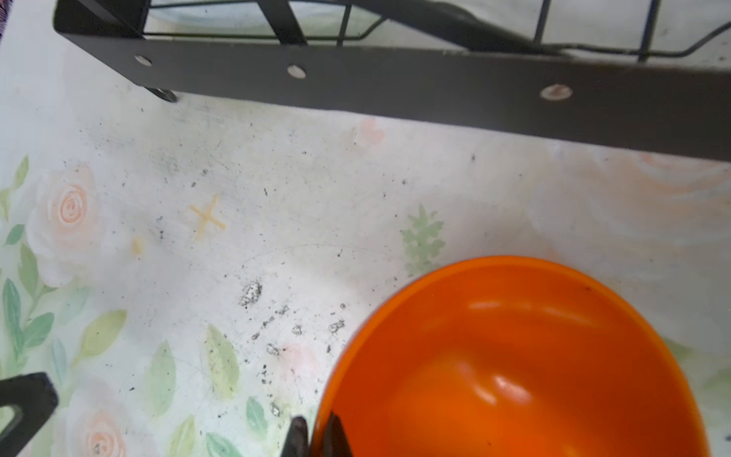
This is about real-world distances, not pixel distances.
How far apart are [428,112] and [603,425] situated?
4.93 inches

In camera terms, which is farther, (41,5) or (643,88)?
(41,5)

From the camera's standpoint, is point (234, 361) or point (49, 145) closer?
point (234, 361)

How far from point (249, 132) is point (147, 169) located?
0.291ft

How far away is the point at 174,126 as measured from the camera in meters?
0.224

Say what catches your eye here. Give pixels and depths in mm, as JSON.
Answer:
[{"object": "plain glossy orange bowl", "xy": [516, 393], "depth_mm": 130}]

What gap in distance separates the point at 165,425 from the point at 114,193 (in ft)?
0.537

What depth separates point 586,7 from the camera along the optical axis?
162 millimetres

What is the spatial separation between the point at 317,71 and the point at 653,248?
0.525 feet

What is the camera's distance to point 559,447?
0.414 feet

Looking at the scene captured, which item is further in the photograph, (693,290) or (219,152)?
(219,152)

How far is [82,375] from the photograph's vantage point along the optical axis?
21.9cm

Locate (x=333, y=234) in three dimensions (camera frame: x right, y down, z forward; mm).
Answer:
(-20, 3, 191)

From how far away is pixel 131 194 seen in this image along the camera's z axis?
22.6 centimetres

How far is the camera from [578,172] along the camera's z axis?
171 millimetres

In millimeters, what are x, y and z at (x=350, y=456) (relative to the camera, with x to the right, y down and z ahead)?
(-4, 48, 73)

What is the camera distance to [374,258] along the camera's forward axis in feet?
0.605

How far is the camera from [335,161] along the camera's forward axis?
0.641ft
